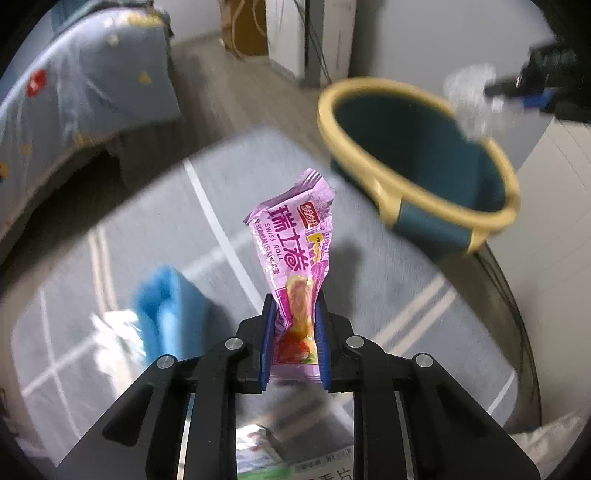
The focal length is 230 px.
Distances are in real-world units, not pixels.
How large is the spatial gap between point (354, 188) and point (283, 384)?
0.160m

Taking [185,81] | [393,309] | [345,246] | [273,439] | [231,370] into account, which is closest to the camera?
[231,370]

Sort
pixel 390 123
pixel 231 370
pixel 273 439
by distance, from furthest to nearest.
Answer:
1. pixel 390 123
2. pixel 273 439
3. pixel 231 370

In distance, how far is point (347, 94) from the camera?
0.234m

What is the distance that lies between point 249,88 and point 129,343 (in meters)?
0.973

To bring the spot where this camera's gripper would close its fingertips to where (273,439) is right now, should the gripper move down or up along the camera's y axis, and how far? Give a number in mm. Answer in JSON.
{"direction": "down", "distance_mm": 89}

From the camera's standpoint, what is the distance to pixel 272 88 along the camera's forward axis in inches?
30.13

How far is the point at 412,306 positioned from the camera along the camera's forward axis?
0.142 m

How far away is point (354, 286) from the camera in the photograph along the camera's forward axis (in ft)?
0.494

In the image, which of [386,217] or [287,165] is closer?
[386,217]

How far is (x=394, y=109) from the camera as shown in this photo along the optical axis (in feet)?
0.913

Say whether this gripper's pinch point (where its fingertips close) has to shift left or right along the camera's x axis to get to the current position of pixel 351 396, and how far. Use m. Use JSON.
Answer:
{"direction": "right", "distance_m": 0.035}

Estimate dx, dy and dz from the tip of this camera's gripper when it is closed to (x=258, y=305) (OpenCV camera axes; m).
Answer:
(-0.025, 0.006, 0.016)

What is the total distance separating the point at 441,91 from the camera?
18.57 inches

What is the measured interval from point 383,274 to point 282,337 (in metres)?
0.088

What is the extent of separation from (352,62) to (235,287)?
3.496 feet

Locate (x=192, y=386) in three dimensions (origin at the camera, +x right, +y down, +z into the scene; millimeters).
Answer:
(-36, 50, 63)

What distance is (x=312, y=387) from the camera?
122 mm

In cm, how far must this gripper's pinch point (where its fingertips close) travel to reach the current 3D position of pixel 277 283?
3.1

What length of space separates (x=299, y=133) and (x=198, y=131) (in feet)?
1.075

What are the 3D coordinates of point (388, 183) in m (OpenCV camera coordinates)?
(0.067, -0.044, 0.150)

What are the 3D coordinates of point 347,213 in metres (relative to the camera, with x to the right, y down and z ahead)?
(0.041, -0.024, 0.175)

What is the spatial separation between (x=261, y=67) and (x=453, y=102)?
1177 mm

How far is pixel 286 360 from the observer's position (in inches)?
3.97

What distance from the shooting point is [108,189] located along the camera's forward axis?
20.21 inches

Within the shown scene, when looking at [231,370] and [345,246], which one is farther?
[345,246]

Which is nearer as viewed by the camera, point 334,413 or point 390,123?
point 334,413
